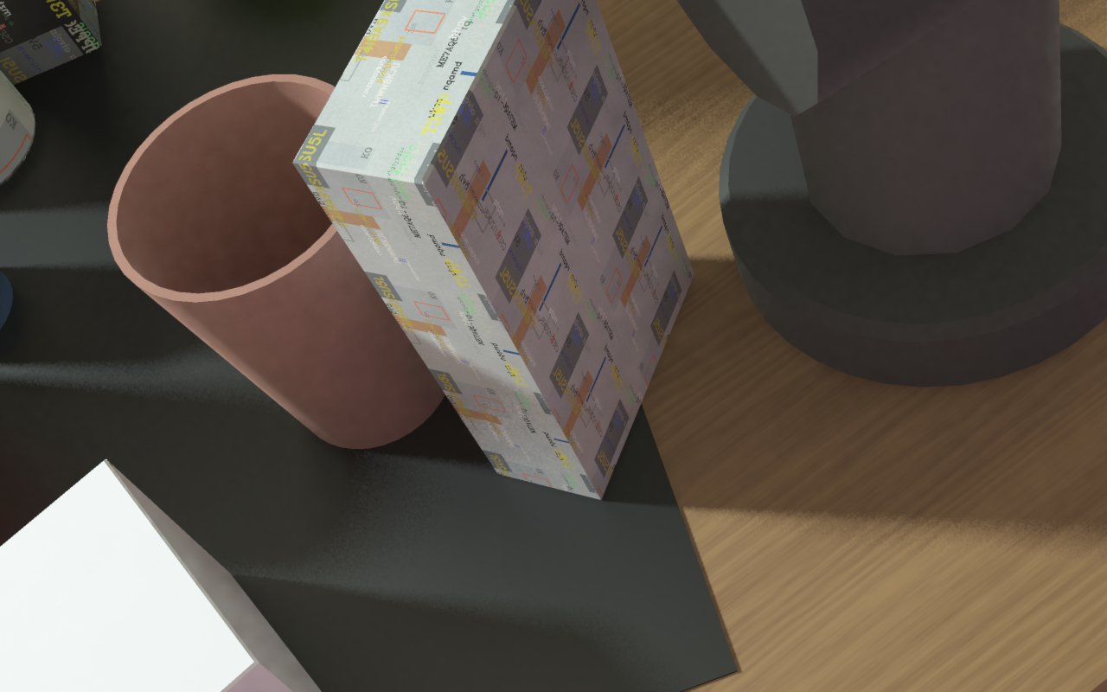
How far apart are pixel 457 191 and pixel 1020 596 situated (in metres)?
0.20

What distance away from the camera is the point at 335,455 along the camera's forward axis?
0.54 m

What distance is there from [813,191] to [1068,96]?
0.289 ft

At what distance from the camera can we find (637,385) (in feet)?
1.68

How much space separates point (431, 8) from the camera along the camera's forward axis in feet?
1.31

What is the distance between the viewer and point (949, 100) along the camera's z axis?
0.42 metres

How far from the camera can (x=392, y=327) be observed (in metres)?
0.49

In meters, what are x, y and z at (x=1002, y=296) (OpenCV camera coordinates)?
(0.135, -0.015, 0.463)

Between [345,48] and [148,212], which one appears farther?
[345,48]

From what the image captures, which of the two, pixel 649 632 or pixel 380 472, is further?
pixel 380 472

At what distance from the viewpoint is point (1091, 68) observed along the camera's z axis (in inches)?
19.63

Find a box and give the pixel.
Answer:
(508, 221)

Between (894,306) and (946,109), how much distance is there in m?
0.07

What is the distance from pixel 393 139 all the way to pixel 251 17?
1.092 ft

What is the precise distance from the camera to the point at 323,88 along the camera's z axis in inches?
18.79

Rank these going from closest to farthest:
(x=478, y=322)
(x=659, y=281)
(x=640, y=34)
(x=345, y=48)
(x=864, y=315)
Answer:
(x=478, y=322) → (x=864, y=315) → (x=659, y=281) → (x=640, y=34) → (x=345, y=48)

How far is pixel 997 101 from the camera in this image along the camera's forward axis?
0.43 metres

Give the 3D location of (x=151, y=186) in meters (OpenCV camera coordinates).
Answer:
(-0.127, -0.051, 0.490)
